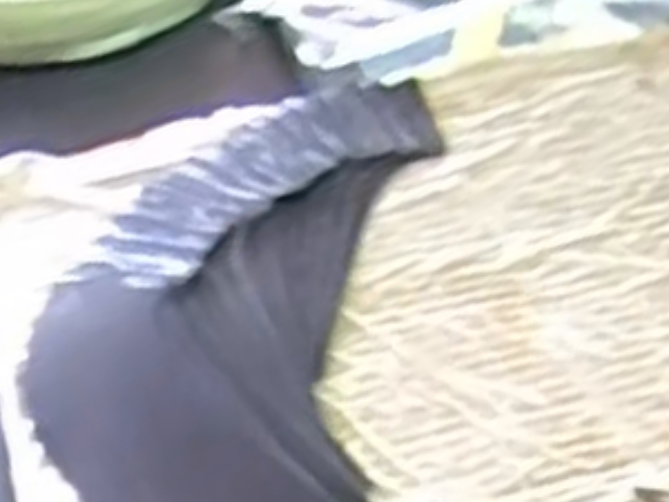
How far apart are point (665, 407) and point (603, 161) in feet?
0.430

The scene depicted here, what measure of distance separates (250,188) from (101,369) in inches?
3.83

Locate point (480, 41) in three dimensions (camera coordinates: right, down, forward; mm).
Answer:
(60, -86, 667)

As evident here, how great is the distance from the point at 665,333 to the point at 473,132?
0.126 m

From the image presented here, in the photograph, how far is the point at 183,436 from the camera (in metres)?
0.491

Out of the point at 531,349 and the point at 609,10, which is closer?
the point at 531,349

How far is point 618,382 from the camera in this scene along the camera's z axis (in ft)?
1.664

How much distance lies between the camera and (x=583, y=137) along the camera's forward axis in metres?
0.611

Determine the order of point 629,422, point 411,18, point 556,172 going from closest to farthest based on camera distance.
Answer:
1. point 629,422
2. point 556,172
3. point 411,18

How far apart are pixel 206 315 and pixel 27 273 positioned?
81mm

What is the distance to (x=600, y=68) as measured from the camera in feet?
2.141

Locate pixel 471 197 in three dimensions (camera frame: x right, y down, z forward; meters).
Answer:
(0.049, -0.019, 0.588)

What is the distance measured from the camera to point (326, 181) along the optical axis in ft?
1.939

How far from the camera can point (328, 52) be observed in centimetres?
67.2

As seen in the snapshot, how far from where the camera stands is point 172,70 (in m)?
0.723

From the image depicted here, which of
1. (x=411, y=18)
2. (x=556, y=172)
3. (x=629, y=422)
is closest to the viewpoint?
(x=629, y=422)

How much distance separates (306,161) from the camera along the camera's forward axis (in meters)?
0.601

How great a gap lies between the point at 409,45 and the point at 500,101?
55 mm

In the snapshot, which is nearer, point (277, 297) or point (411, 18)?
point (277, 297)

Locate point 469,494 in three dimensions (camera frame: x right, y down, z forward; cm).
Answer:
(3.9, 7.0, 46.8)

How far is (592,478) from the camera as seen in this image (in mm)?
473

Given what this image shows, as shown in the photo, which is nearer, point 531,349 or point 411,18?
point 531,349

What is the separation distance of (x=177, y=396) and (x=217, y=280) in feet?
0.170
